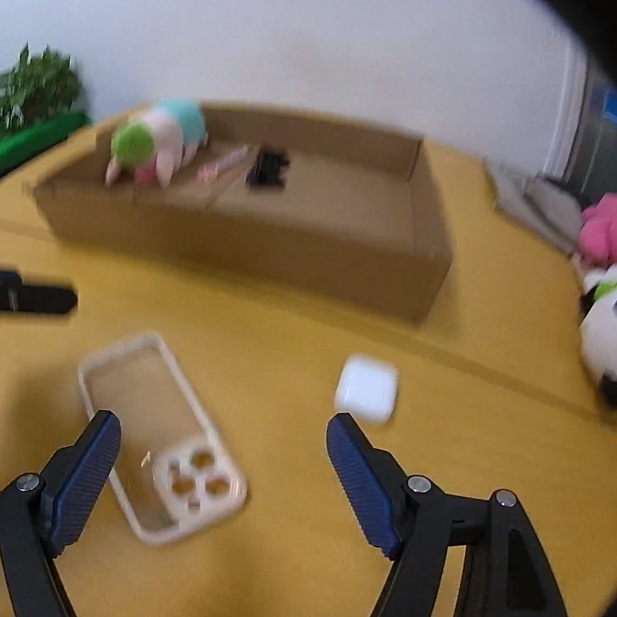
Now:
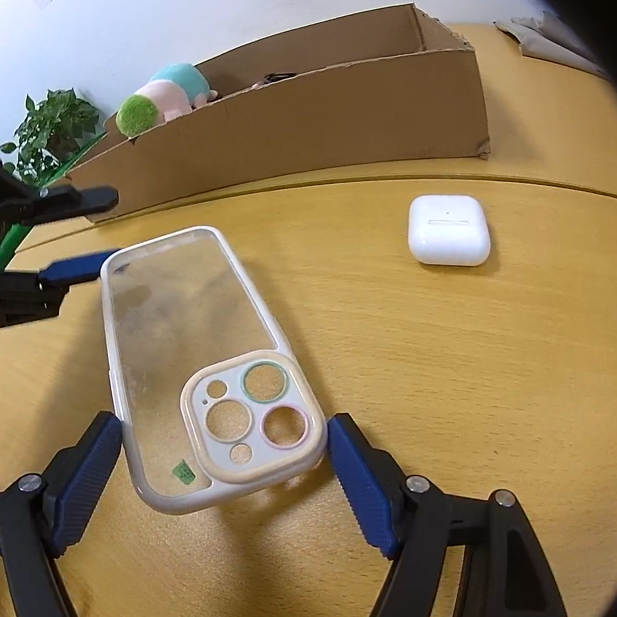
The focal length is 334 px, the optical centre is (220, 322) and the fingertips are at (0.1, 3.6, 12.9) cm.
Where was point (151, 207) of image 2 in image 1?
[116, 250]
